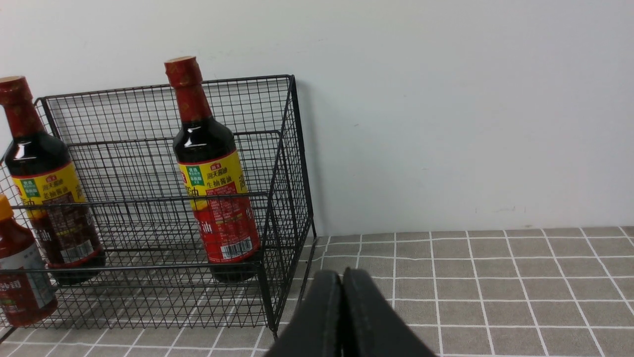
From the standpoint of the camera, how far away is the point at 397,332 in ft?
0.272

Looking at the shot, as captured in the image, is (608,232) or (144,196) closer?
(608,232)

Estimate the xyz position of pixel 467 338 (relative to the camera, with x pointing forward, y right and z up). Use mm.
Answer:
(456, 142, -154)

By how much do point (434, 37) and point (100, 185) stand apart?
0.521 metres

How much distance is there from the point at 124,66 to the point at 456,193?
1.546 feet

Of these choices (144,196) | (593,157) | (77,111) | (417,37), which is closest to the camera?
(417,37)

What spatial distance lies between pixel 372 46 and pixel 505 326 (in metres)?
0.345

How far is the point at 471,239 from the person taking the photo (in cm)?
61.0

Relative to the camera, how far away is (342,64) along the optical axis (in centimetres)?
55.1

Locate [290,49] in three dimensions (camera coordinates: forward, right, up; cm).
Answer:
(55.2, -4.4, 16.8)

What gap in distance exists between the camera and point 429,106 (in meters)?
0.561

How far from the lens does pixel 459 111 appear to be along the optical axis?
0.559m

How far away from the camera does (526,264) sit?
549mm

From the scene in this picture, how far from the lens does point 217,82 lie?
0.582 metres

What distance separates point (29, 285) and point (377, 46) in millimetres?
477

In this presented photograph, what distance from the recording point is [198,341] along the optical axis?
1.641ft

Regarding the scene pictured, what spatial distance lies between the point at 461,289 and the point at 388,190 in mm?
166

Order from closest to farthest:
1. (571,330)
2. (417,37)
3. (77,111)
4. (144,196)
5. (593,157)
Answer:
(571,330) → (417,37) → (593,157) → (77,111) → (144,196)

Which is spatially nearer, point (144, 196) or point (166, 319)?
point (166, 319)

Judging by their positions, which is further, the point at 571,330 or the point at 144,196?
the point at 144,196

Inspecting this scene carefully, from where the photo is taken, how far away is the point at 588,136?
21.75 inches

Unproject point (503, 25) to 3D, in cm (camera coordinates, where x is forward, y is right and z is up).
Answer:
(50.8, 20.0, 18.2)

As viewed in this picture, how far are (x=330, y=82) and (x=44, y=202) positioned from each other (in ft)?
1.178
